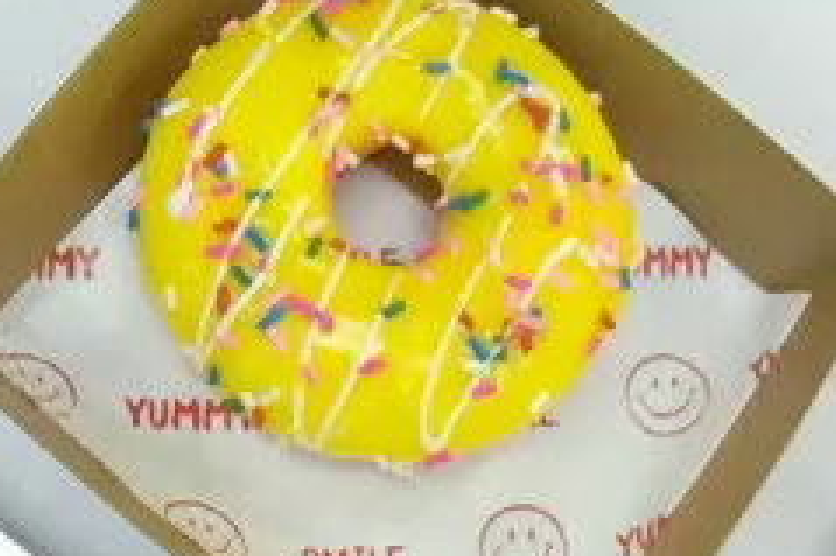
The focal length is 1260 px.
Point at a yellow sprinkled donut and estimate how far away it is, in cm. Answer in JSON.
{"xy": [404, 365], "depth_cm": 21.6}
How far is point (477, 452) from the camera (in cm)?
24.8
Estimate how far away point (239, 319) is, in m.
0.21
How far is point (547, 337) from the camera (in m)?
0.22
